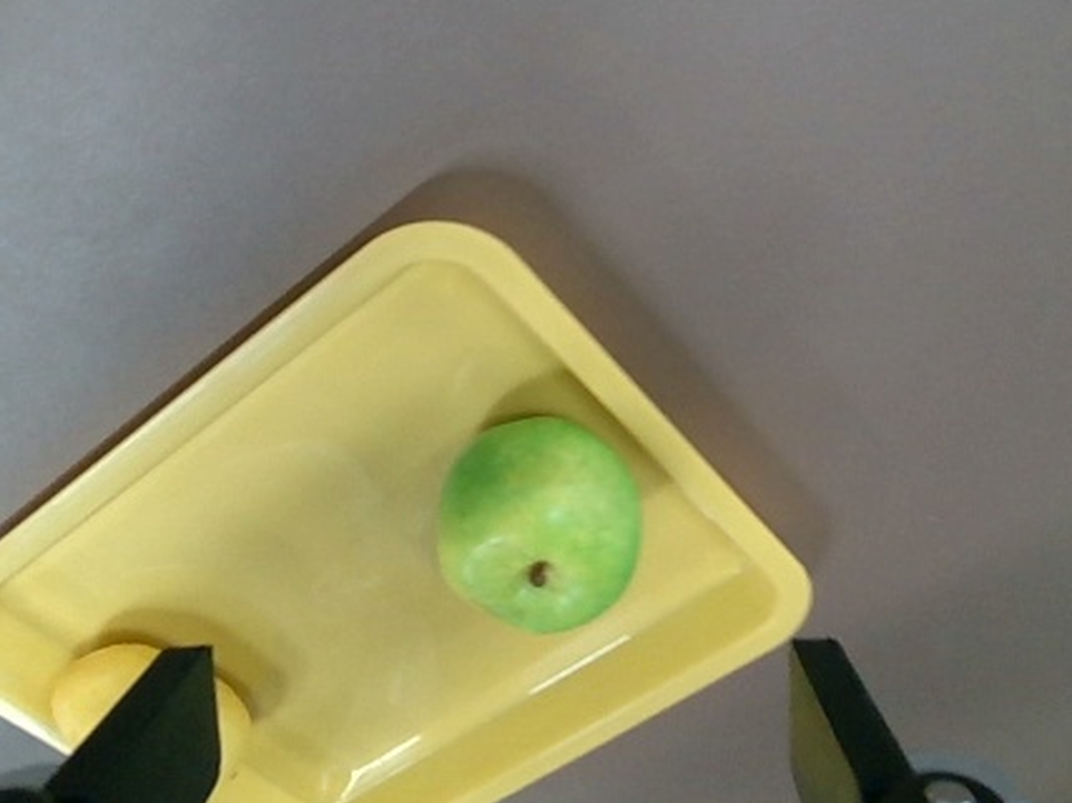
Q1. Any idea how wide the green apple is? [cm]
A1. Approximately 7.7 cm.

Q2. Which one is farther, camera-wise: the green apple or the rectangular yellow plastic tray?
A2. The rectangular yellow plastic tray is farther.

